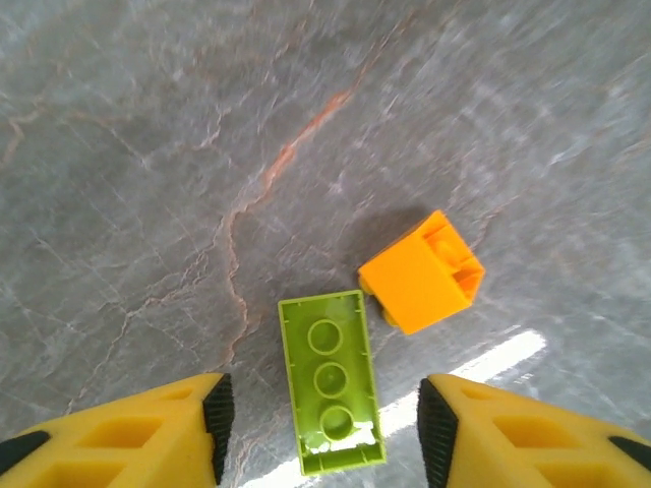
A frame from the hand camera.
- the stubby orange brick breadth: 1.7 in.
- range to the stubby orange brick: 5.5 in.
